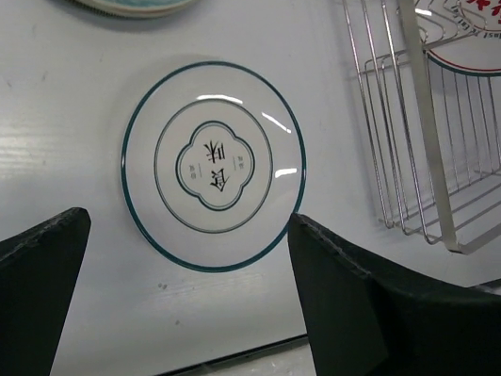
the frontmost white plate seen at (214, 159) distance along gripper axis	16.6 centimetres
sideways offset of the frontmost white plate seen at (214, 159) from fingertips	1.8 centimetres right
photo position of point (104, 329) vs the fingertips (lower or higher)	lower
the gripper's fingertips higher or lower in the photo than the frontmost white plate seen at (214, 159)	lower
